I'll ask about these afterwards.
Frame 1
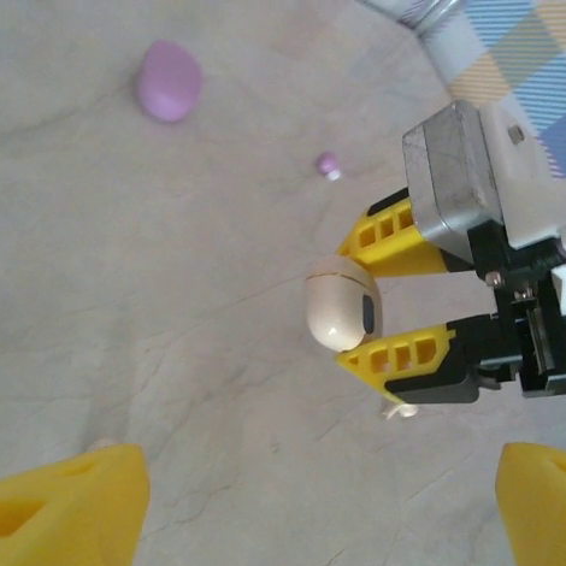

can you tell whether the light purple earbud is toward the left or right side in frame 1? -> Left
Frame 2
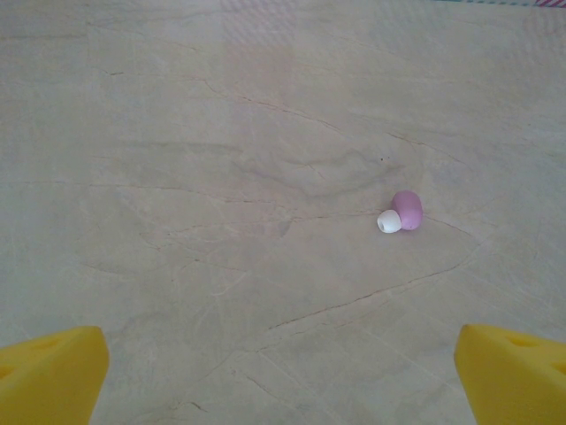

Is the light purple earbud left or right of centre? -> Right
